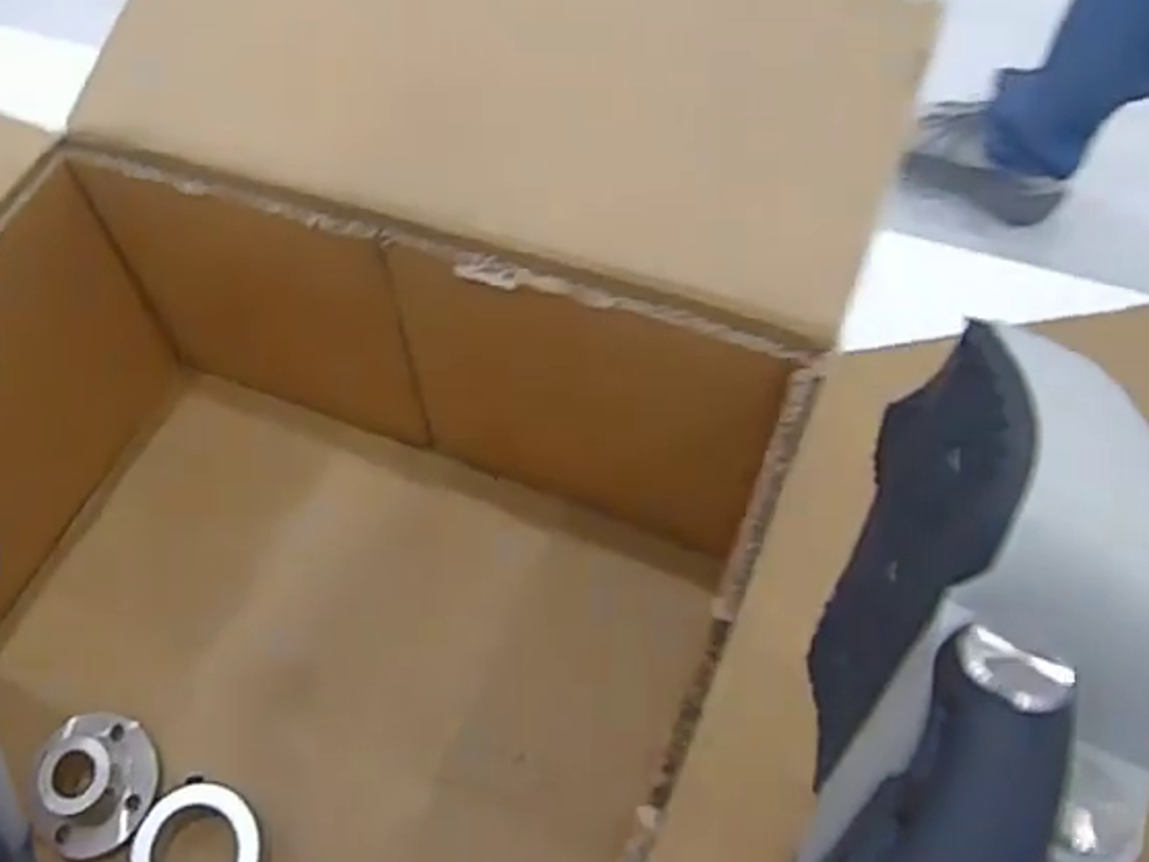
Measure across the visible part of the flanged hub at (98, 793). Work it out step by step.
Real size ≈ 5.5 cm
Opposite edges: (98, 714), (98, 860)
Size in pixels = 860 − 714 = 146 px
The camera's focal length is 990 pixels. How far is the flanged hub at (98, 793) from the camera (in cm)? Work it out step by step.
Depth = focal length × real size ÷ size in pixels = 990 × 5.5 ÷ 146 = 37.3 cm
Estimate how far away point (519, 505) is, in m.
0.444
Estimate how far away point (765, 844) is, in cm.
20.6
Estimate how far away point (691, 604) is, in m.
0.407
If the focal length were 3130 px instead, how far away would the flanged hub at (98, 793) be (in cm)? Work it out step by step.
Depth = focal length × real size ÷ size in pixels = 3130 × 5.5 ÷ 146 = 117.9 cm
